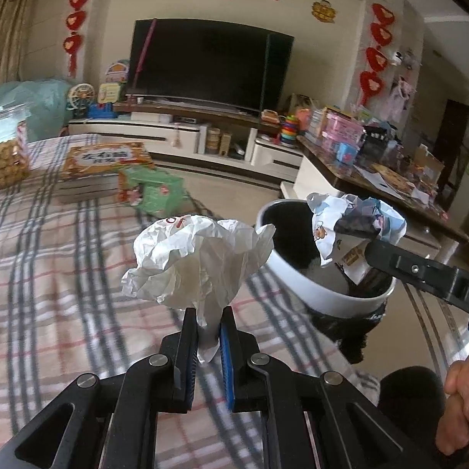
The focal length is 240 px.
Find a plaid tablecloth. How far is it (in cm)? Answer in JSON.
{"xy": [12, 298], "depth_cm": 16.1}
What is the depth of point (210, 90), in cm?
139.2
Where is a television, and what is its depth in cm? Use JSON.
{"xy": [205, 64], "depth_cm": 126.2}
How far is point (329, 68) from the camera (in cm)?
124.5
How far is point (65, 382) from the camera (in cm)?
12.7
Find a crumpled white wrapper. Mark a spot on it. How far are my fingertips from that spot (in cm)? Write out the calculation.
Where the fingertips would meet: at (207, 316), depth ≈ 13.1 cm
Crumpled white wrapper: at (197, 255), depth ≈ 9.5 cm
Ahead = object depth - fingertip depth = 9.5 - 13.1 = -3.6 cm
Right of the fingertips ≈ -0.4 cm
Down from the fingertips ≈ -3.5 cm
Distance = √(ahead² + right² + down²) = √((-3.6)² + (-0.4)² + (-3.5)²) = 5.0 cm
